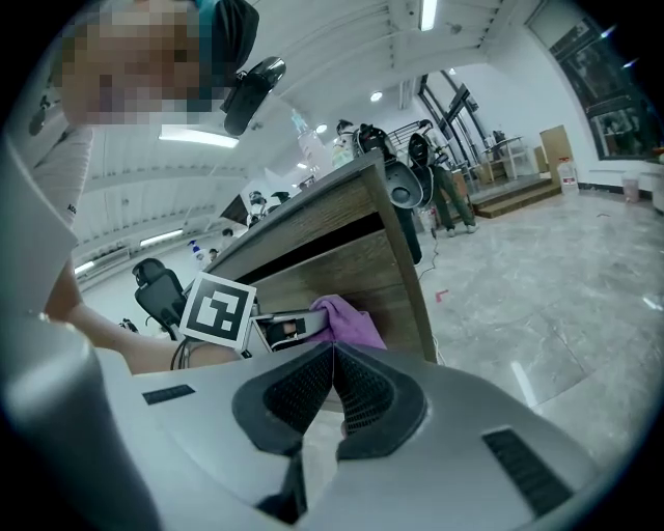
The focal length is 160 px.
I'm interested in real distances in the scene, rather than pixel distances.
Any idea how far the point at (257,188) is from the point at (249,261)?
376.3 cm
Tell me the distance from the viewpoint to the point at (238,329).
13.3 cm
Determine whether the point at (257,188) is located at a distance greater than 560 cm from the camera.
No
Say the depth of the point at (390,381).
5.8 cm
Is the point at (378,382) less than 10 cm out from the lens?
Yes
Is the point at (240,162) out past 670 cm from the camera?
No
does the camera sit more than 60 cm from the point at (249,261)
No
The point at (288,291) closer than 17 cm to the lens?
No
